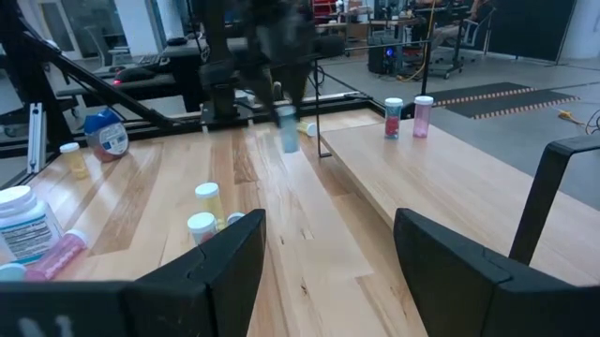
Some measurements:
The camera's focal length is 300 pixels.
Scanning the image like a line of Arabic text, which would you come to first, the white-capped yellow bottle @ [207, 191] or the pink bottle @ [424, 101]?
the pink bottle
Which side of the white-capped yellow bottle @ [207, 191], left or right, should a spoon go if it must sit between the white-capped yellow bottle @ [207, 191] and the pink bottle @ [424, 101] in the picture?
right
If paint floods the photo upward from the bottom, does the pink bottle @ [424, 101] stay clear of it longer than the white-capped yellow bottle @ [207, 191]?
yes
